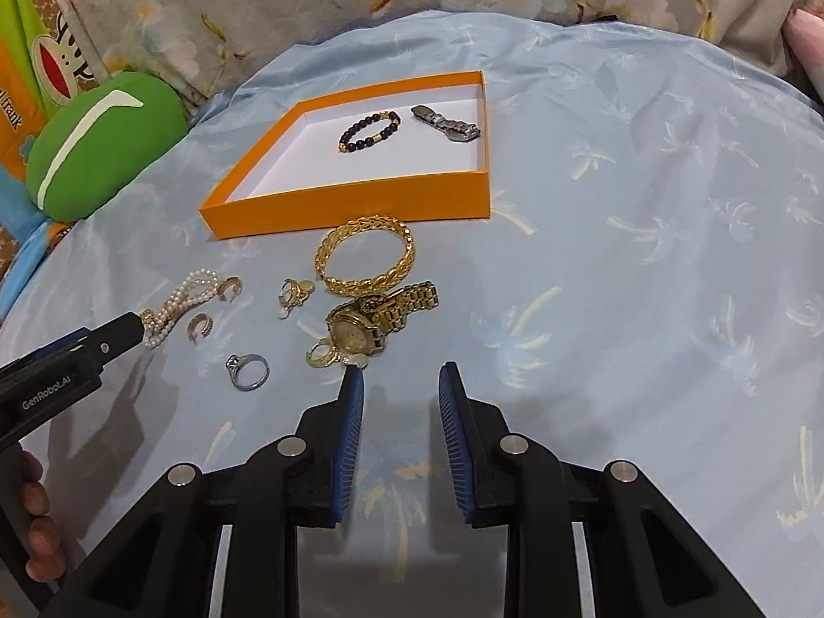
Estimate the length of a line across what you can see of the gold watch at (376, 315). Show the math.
Actual span ≈ 6.3 cm
Endpoints: (311, 366), (418, 283)
Apparent span = sqrt((418 - 311)^2 + (366 - 283)^2) = 135 px
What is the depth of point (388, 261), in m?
0.200
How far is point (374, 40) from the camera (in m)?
0.412
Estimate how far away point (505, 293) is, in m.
0.168
